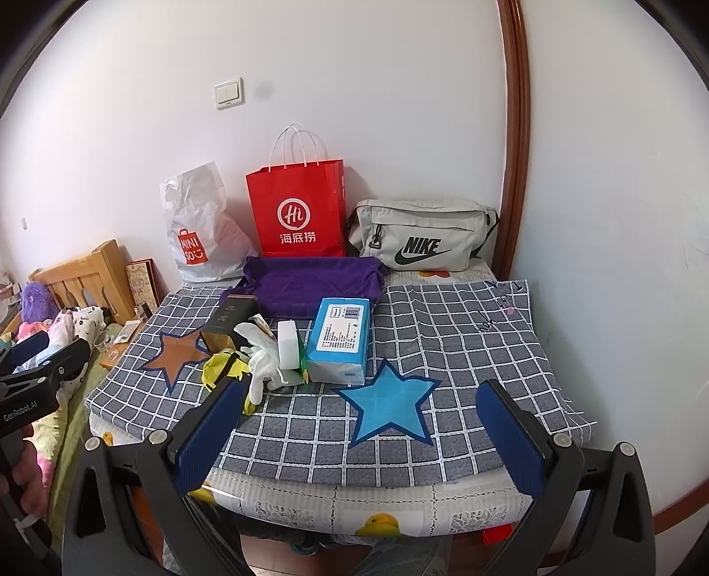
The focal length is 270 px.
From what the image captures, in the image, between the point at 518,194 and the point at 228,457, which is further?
the point at 518,194

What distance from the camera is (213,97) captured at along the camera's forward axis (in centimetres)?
54.1

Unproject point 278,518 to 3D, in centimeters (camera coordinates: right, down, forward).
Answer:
(-10.5, 27.6, 25.5)

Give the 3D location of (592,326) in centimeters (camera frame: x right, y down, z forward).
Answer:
(47.4, 5.1, 40.6)

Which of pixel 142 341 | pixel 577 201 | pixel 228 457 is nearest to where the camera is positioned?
pixel 228 457

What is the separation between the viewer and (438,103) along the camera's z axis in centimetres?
57.4

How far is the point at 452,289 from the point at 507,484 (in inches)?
18.18

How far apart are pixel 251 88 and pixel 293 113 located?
159 mm

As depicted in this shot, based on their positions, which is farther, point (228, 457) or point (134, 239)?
point (134, 239)

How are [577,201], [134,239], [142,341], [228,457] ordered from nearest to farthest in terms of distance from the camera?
[228,457] → [577,201] → [142,341] → [134,239]

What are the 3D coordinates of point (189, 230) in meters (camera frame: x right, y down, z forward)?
(-0.430, -0.180, 0.575)

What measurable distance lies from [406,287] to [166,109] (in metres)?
0.936

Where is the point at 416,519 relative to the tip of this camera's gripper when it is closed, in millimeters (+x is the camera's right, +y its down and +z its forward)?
(67, 226, 118)

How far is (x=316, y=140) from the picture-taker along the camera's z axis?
645 mm

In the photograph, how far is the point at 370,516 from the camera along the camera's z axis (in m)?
0.255

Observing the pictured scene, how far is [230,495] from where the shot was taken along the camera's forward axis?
0.266 metres

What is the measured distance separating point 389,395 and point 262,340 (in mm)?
217

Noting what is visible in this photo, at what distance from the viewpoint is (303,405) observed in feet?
1.268

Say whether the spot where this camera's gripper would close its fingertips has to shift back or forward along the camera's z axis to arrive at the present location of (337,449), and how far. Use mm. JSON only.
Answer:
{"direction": "forward", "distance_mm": 201}

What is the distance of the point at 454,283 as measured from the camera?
65.3cm

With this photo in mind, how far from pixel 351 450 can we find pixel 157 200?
97.4cm

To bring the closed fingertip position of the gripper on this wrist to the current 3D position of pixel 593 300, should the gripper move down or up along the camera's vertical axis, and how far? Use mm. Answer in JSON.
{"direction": "up", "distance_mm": 38}

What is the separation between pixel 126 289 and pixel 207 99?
2.692ft

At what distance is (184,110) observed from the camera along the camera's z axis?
1.805ft

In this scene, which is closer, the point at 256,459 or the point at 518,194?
the point at 256,459

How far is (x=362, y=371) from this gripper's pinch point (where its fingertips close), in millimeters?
280

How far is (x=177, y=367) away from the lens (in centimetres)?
44.2
